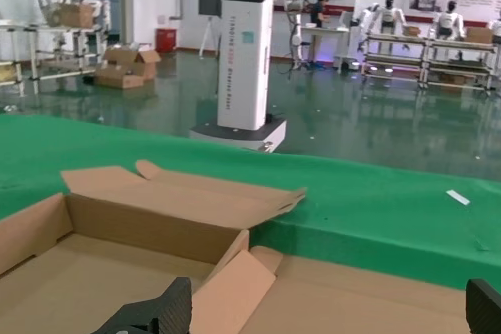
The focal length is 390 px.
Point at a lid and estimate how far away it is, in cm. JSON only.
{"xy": [215, 202], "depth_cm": 57.6}
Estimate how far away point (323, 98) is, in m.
4.72
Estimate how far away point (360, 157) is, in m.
3.06
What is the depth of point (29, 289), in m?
0.39
